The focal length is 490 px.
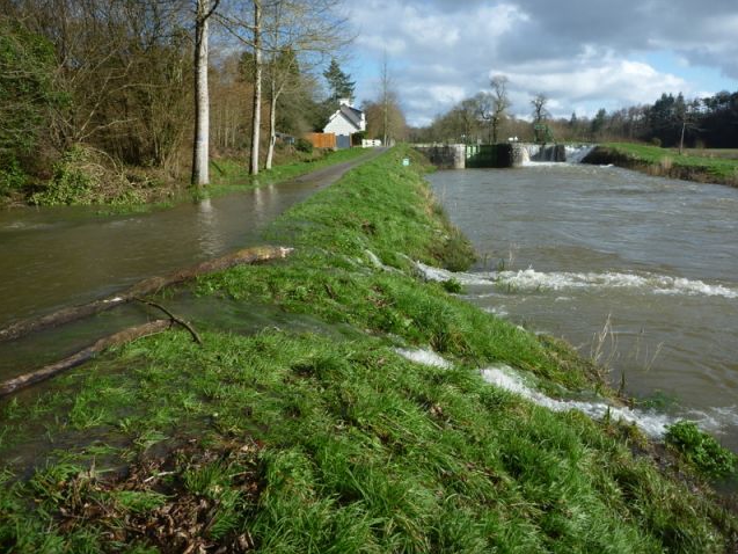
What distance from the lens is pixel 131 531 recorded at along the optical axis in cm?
224

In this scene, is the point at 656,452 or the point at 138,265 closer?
the point at 656,452

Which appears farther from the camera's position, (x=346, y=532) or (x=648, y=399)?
(x=648, y=399)

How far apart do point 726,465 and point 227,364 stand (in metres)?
4.45

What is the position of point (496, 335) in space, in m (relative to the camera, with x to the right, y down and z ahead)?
(1.69, 0.78, 6.52)

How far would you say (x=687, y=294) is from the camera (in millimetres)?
9578

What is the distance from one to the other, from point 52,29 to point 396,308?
1491 centimetres

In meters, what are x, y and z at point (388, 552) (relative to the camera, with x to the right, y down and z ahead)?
(0.10, 1.37, 2.45)

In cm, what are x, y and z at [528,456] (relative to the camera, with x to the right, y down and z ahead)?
(117, 131, 359)

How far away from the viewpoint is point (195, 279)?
6.20m

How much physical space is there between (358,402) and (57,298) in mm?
4089

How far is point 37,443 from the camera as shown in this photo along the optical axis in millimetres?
2789

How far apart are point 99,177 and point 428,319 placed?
11.3 meters

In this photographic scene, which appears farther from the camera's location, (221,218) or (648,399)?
(221,218)

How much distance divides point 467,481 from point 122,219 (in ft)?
34.1

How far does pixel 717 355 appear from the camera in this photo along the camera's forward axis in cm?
689

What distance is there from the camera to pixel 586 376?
20.3 ft

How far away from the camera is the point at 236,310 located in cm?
539

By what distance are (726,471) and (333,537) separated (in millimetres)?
3880

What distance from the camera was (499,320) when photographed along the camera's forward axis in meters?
7.22

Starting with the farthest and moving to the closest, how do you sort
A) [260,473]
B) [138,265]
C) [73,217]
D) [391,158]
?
[391,158]
[73,217]
[138,265]
[260,473]

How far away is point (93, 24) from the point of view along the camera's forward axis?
1529 cm

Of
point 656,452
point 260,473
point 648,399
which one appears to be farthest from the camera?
point 648,399
